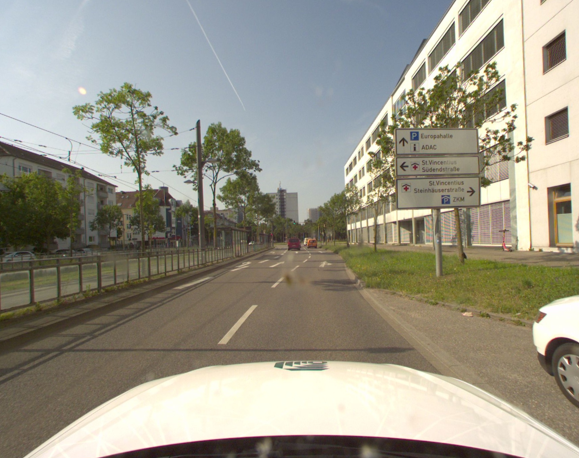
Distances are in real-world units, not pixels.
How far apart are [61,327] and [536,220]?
20.3 m

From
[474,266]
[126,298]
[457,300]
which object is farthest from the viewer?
[474,266]

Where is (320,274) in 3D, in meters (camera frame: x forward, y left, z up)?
(14.74, -1.43, -2.05)

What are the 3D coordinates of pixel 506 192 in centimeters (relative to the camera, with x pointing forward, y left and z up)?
(1923, -1305, 216)

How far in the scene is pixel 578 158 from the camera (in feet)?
46.3

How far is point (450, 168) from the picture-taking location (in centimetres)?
1023

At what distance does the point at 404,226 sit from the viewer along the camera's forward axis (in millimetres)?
41183

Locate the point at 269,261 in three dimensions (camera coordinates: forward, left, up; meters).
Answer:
(24.11, 1.44, -2.39)

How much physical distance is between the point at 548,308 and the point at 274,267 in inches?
627

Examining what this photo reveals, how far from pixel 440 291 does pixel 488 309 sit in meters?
1.69

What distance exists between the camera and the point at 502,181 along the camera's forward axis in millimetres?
19550

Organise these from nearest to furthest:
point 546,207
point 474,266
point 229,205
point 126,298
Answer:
point 126,298 → point 474,266 → point 546,207 → point 229,205

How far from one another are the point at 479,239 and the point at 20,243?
2169 inches

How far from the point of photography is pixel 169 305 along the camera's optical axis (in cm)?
779

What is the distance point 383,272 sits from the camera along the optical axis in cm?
1161

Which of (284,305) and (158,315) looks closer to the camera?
(158,315)

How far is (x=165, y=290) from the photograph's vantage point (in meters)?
10.4

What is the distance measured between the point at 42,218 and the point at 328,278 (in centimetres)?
4102

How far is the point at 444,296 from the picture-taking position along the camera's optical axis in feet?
25.0

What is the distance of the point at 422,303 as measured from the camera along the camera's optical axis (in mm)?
7360

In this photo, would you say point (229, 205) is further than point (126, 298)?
Yes

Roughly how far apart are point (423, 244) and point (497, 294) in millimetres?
26291

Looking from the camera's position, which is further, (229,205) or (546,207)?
(229,205)
